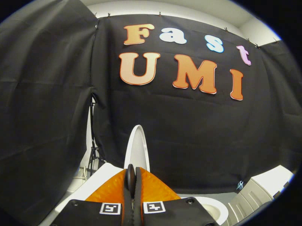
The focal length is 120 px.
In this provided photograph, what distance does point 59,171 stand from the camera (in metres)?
0.650

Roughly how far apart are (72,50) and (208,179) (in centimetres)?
205.5

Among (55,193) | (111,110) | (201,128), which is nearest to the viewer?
(55,193)

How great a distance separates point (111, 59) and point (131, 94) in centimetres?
51.9

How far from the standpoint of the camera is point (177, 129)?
1.087 metres

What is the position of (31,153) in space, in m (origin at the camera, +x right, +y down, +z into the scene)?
(-0.694, 0.268, 0.420)

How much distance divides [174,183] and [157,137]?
0.691 meters

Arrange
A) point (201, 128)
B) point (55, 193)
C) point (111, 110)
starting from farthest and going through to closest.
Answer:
point (111, 110)
point (201, 128)
point (55, 193)

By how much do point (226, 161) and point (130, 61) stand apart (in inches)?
61.04

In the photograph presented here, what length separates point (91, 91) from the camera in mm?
1142

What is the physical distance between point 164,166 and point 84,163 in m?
0.906

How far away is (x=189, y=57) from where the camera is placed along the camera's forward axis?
103.1cm

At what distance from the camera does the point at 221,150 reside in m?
1.063

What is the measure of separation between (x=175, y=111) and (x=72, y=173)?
1.144 m

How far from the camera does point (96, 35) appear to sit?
1.067 meters

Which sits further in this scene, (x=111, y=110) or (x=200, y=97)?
(x=111, y=110)

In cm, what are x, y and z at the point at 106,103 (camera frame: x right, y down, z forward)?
(-45.7, -11.5, 119.8)

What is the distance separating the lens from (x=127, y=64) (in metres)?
1.101

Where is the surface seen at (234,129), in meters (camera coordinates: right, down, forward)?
(0.860, 0.169, 1.034)

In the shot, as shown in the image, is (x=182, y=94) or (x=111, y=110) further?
(x=111, y=110)

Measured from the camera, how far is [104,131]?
1.251 meters

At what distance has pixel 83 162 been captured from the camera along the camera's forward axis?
3.675 ft

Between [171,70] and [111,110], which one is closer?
[171,70]
